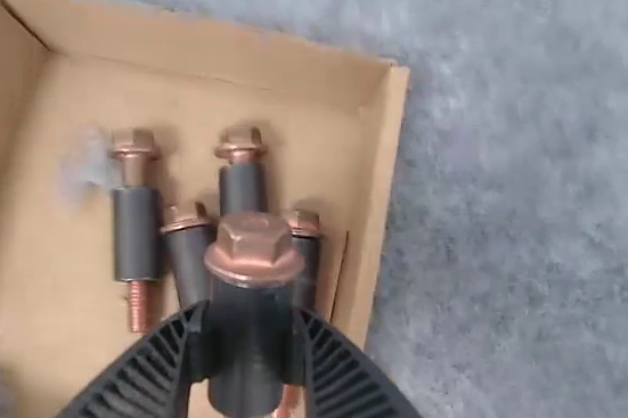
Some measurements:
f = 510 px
Is the bolt at (x=241, y=141) small enough across to fit a 5 centimeters opening? Yep
Quick one: depth of the cardboard box at (x=13, y=289), in cm? 23.0 centimeters
